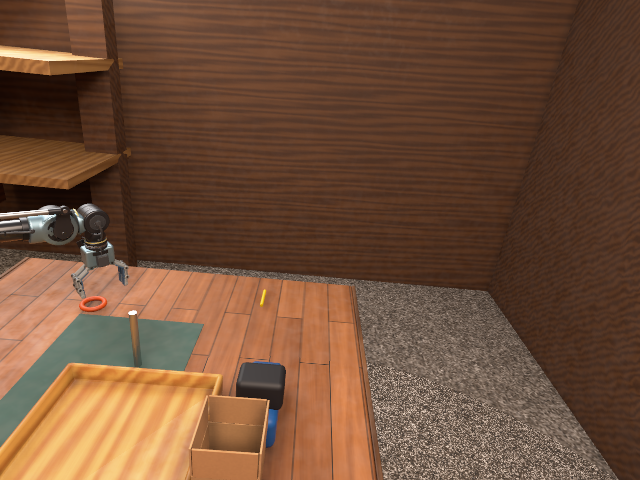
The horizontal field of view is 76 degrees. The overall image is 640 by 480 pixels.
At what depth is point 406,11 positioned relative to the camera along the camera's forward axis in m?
2.52

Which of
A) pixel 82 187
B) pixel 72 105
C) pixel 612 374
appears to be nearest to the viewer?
pixel 612 374

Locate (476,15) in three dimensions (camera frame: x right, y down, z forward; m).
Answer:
(0.958, -1.375, 2.531)

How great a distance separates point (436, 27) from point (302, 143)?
1.10 meters

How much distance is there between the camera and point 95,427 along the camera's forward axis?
0.96 meters

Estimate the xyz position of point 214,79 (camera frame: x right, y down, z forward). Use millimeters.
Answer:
(-686, -1043, 2685)

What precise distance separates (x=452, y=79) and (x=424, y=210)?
2.984 ft

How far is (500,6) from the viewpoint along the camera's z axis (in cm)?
251.1

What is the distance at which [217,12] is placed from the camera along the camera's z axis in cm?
252.6

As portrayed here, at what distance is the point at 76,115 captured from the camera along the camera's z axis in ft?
9.12

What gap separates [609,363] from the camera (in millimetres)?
1992

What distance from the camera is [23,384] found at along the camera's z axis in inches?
41.45

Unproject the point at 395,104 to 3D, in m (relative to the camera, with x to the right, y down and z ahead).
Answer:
(0.502, -0.901, 2.748)

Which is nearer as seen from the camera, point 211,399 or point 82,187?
point 211,399

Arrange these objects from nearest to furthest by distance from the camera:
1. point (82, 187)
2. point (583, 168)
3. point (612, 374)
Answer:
point (612, 374)
point (583, 168)
point (82, 187)

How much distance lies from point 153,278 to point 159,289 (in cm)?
8.7

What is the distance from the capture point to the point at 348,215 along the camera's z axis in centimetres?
307.6

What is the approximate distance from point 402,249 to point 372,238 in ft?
0.83

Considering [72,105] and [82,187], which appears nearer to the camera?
[72,105]

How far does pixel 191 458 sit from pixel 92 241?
2.590 feet

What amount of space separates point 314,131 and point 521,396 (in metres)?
2.05

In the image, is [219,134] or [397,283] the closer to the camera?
[219,134]

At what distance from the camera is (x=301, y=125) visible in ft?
9.20
